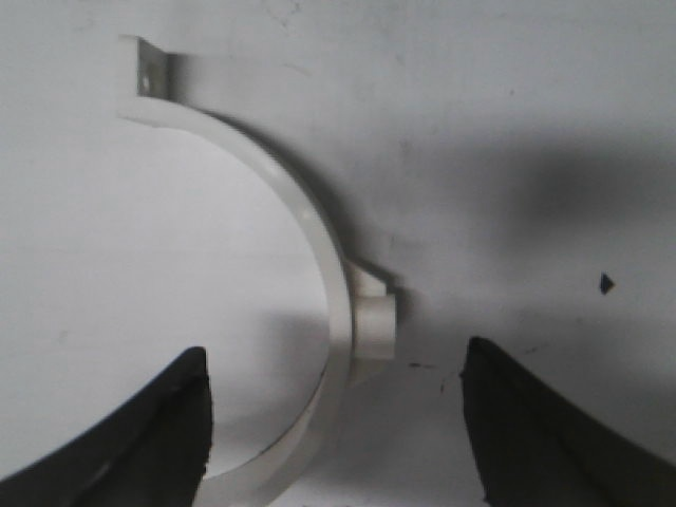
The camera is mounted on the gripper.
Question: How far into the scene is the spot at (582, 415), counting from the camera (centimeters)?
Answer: 8.2

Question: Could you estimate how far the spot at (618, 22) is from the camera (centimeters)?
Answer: 14.7

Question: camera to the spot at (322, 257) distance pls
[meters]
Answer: 0.136

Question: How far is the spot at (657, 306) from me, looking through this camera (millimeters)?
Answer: 152

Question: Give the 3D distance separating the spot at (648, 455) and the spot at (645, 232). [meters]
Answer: 0.098

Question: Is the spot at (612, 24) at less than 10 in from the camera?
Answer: yep

